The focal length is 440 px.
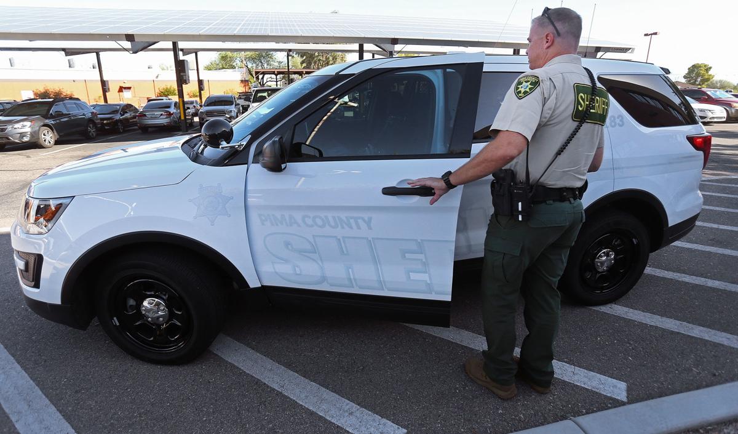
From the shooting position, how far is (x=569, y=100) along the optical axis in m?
2.00

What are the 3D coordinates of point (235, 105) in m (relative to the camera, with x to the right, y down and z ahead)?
(-6.09, -5.09, 20.28)

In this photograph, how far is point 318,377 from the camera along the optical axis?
2.67 m

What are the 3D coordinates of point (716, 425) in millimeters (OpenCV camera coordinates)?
(1737, 1039, 2215)

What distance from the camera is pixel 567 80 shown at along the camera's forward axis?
1999 millimetres

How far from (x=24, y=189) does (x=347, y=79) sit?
7.63 meters

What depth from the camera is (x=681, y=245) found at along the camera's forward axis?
15.7ft

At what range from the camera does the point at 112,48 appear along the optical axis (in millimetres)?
21344

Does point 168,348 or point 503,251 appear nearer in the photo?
point 503,251

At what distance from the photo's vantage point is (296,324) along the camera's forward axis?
3.25m

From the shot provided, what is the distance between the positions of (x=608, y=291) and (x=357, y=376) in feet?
6.92

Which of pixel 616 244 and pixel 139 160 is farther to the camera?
pixel 616 244

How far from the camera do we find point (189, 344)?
8.82ft

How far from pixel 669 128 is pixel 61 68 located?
60350mm

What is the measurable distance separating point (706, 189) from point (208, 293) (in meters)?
8.22

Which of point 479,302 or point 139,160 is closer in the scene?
point 139,160

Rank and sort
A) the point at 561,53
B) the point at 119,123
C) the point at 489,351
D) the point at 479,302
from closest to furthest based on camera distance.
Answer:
the point at 561,53, the point at 489,351, the point at 479,302, the point at 119,123

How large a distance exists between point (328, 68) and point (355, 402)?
2.11m

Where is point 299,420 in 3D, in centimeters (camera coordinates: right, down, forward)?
(-37, 106, 232)

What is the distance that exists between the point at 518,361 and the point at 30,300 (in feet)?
9.69

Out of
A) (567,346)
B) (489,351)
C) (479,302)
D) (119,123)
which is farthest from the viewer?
(119,123)

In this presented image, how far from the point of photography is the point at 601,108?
209 centimetres

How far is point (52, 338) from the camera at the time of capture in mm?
3057
